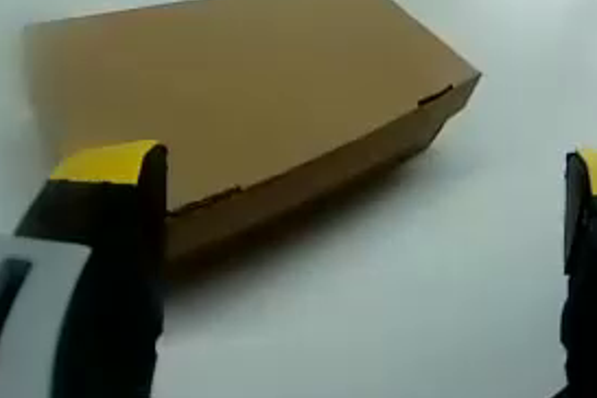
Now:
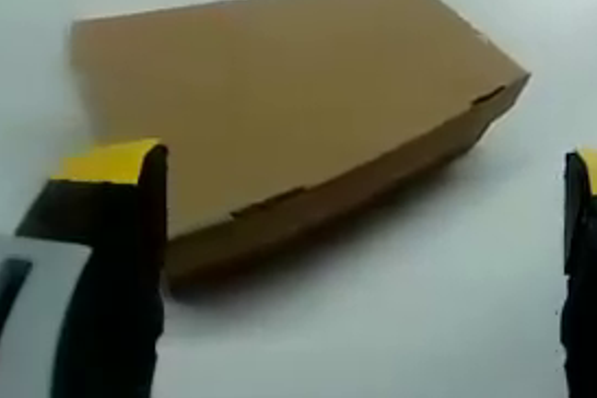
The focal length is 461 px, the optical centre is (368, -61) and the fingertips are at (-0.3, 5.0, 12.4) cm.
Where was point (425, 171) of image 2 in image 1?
[376, 171]
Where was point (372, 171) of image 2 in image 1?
[314, 172]
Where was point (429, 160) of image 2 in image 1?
[380, 160]
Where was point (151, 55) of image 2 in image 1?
[99, 57]
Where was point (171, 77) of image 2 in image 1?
[118, 78]
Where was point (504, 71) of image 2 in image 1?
[455, 70]
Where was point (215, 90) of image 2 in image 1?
[160, 91]
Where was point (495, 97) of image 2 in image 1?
[443, 97]
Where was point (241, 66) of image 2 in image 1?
[186, 67]
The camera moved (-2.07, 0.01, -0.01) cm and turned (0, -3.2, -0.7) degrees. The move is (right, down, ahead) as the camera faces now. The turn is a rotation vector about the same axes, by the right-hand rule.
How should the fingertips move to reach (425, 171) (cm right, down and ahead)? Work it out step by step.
Match in image 1: (376, 171)
Lens distortion: too large to triangulate
Depth by eye ≈ 32.8 cm
Right of the camera ≈ 4.5 cm
Down from the camera ≈ 18.2 cm
Offset = (right, down, depth) - fingertips = (4.5, 18.2, 32.8) - (-0.3, 5.0, 12.4) = (4.8, 13.2, 20.4) cm
Is that point where the fingertips would close? no
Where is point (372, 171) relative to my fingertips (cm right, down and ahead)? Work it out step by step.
Match in image 1: (314, 172)
Lens distortion: too large to triangulate
Depth by eye ≈ 23.6 cm
Right of the camera ≈ 0.2 cm
Down from the camera ≈ 13.0 cm
Offset = (right, down, depth) - fingertips = (0.2, 13.0, 23.6) - (-0.3, 5.0, 12.4) = (0.5, 8.0, 11.2) cm
Is that point where the fingertips would close? no
